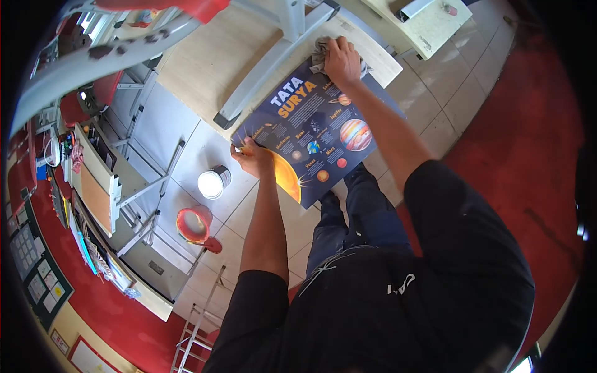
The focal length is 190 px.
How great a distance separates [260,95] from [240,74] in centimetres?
8.9

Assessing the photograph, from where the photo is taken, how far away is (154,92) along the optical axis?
104.0cm

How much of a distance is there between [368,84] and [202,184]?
104.5 cm

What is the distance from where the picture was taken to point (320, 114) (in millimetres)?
467

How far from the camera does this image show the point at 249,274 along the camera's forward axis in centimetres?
30.5

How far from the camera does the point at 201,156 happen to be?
1232 millimetres

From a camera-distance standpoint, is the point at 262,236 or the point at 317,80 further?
the point at 317,80

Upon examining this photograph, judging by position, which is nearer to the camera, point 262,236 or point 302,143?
point 262,236

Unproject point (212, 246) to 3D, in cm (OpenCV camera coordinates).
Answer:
(-76.3, 48.6, 152.6)

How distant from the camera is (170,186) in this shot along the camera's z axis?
1324mm

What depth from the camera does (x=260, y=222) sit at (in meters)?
0.379

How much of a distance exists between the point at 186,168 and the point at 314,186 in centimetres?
115.9

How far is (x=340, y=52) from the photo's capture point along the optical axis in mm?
342

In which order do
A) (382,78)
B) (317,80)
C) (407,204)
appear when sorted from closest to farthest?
(407,204)
(382,78)
(317,80)

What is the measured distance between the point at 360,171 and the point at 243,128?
1.882 feet

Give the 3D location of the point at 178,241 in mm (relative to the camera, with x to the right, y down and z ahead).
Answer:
(-1144, 478, 1518)

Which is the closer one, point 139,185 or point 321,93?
point 321,93

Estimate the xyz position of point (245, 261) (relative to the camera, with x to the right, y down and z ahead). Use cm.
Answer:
(-9.6, 12.9, 32.4)

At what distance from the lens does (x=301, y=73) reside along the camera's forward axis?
0.693m

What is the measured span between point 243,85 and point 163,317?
1716 millimetres

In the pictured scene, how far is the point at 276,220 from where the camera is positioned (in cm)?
40.8

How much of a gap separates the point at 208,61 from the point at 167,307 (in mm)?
1444

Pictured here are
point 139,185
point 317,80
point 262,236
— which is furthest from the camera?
point 139,185
